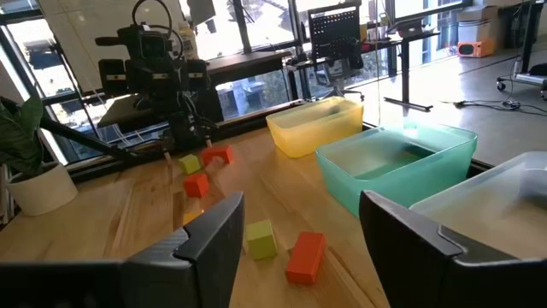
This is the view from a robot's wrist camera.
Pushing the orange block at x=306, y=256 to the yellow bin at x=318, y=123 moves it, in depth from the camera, farther
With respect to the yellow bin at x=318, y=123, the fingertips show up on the left side of the frame.
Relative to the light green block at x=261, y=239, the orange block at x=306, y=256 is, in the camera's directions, 5.0 centimetres to the right, 1.2 centimetres down and 1.9 centimetres back.
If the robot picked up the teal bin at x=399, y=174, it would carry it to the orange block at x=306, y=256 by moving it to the left in the frame.
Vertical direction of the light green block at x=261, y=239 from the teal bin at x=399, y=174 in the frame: down
